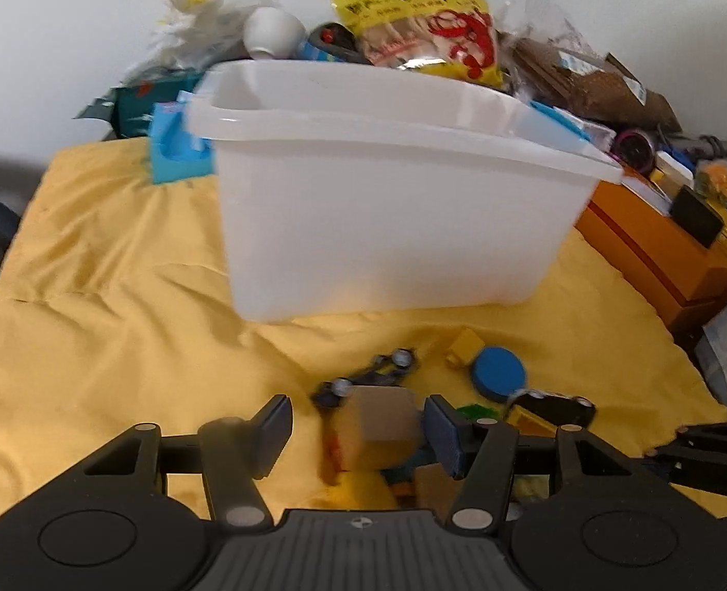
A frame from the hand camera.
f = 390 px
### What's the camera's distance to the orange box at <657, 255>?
Roughly 326 millimeters.

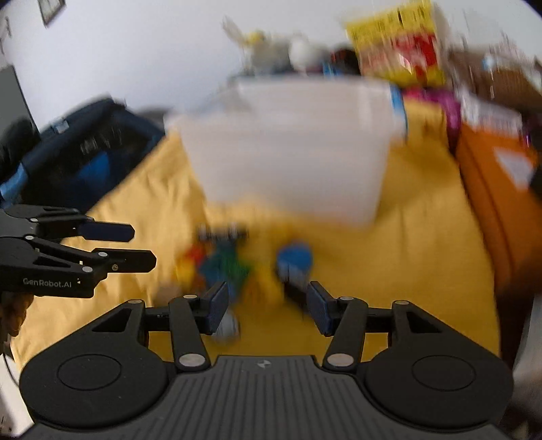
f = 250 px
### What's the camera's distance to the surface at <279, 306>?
Roughly 239 millimeters.

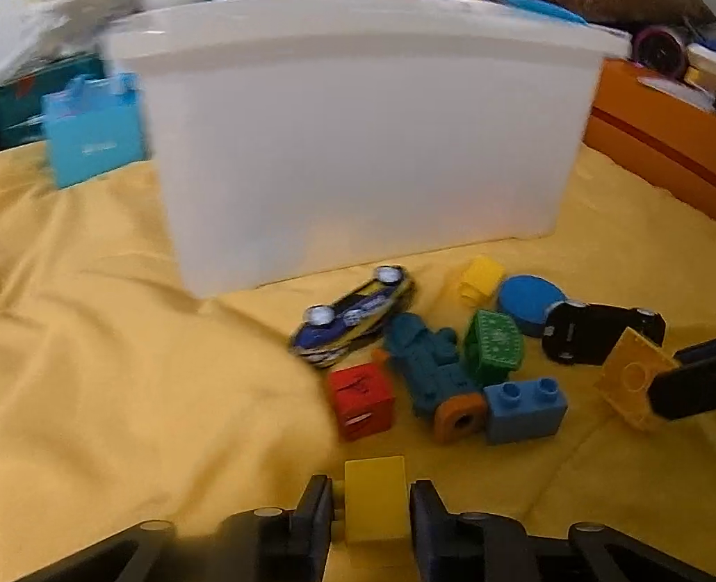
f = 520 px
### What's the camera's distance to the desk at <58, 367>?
Roughly 208 millimeters.

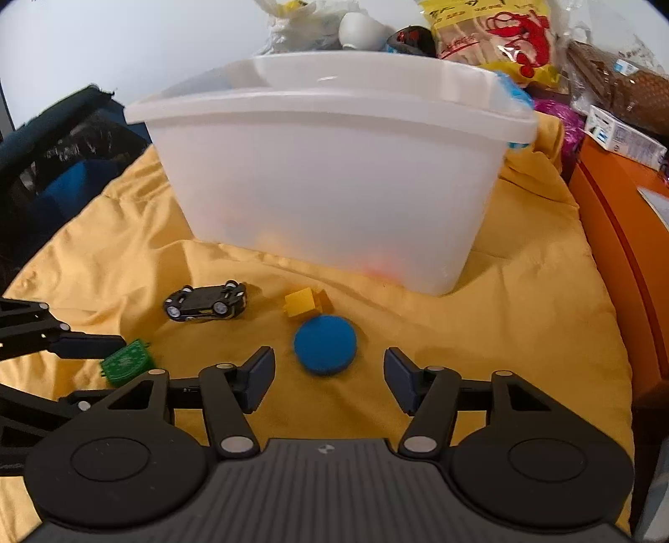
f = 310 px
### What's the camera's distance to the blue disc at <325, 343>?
Roughly 190 millimeters.

